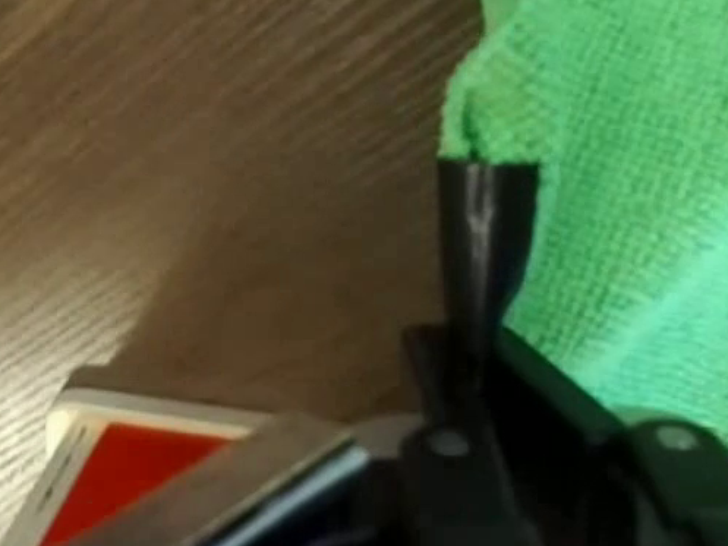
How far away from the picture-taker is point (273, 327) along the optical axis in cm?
27.1

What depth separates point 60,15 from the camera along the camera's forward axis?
0.792 ft

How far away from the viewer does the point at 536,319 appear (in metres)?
0.19

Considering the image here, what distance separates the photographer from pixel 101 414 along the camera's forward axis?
0.28 meters

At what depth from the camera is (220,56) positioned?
24.2cm

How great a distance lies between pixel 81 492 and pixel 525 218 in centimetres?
14.8

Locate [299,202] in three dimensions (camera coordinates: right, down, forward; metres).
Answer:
(-0.016, -0.017, 0.255)

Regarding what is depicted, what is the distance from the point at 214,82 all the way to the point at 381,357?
0.263ft

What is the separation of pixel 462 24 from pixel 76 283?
117 mm

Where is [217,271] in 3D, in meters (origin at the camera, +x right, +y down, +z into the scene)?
(-0.037, 0.000, 0.266)

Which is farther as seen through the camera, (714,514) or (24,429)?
(24,429)

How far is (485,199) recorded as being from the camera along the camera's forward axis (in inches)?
6.03

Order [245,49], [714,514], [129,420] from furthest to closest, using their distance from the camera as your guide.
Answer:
[129,420]
[245,49]
[714,514]

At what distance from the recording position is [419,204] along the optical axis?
25.2 centimetres

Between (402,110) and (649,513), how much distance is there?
148mm

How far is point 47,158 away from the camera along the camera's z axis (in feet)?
0.85

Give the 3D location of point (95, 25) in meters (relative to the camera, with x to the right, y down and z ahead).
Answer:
(-0.061, -0.056, 0.242)

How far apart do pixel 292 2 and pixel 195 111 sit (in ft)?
0.11

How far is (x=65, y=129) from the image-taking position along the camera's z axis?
254mm

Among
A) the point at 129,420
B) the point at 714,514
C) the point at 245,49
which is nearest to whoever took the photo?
the point at 714,514

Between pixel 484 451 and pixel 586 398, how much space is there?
0.02 metres

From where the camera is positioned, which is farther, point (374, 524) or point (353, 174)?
point (353, 174)

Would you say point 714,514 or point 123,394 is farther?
point 123,394
